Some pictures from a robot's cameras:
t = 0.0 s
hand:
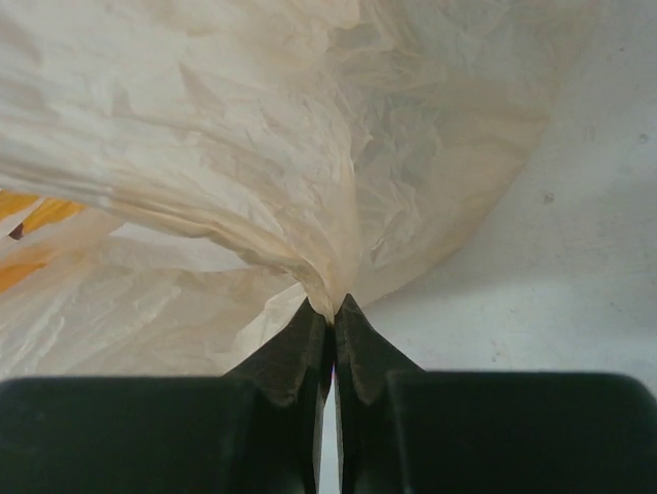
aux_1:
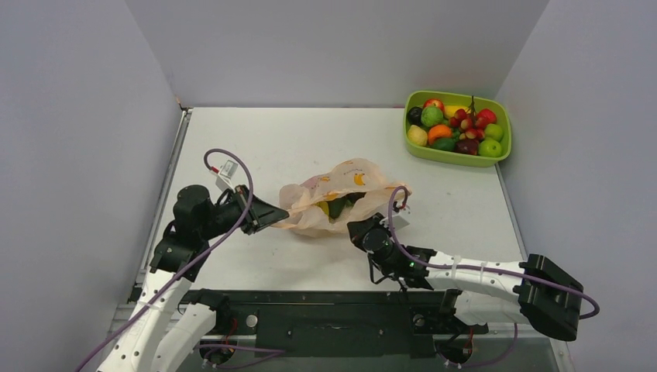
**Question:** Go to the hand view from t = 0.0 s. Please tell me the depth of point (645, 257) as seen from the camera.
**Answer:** 17.3 cm

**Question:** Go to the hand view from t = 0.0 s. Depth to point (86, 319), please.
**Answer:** 30.6 cm

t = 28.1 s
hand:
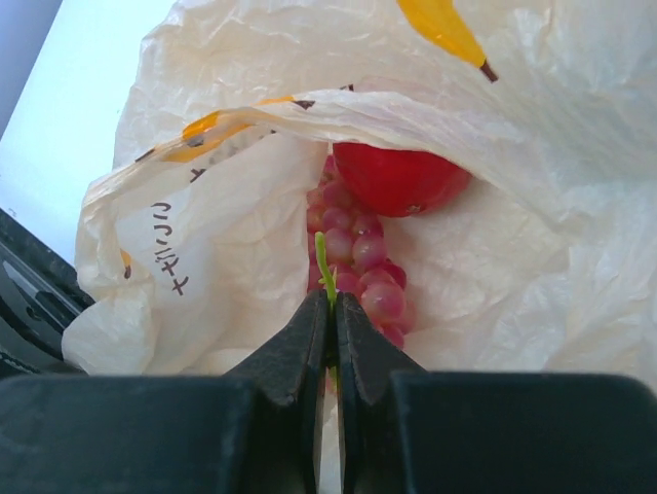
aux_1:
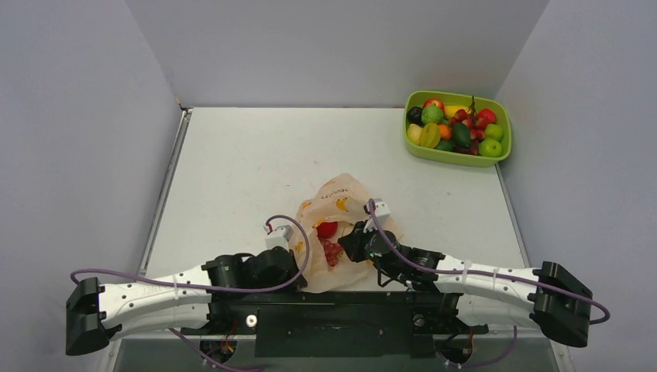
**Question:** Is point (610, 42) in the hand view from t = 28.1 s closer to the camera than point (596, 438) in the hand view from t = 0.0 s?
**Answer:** No

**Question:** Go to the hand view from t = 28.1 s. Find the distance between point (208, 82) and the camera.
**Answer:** 23.9 cm

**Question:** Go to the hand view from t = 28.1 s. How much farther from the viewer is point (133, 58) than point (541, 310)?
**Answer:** 21.9 cm

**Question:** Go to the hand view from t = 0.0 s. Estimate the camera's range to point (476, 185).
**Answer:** 22.2 cm

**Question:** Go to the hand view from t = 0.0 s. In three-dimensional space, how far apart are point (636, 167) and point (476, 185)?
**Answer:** 6.8 cm

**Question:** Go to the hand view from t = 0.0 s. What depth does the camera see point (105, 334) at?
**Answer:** 30.2 cm

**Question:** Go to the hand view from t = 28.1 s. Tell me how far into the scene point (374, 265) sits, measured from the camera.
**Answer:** 22.2 cm

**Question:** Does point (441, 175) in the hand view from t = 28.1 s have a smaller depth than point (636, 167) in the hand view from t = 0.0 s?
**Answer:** No

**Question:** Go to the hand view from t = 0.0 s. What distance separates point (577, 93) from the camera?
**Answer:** 19.6 cm

